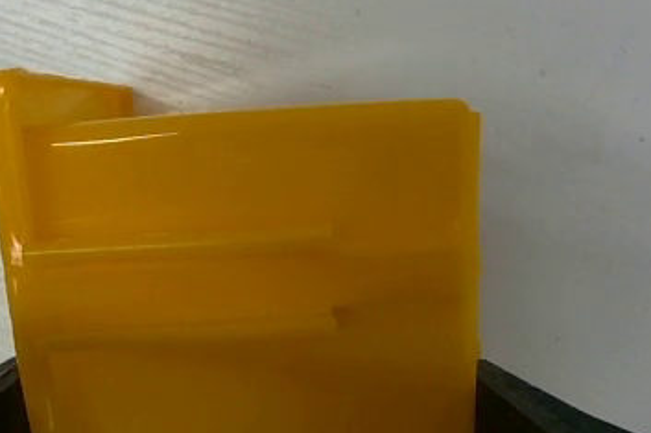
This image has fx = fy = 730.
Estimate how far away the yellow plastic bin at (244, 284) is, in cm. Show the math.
Actual size ~ 7.5 cm
Opposite edges: (26, 393), (473, 393)
Apparent size = 473 - 26 = 447 px
Depth = focal length * actual size / apparent size = 730 * 7.5 / 447 = 12.2 cm
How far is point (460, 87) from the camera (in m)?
0.221
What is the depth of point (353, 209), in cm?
11.6
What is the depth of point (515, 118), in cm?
22.3
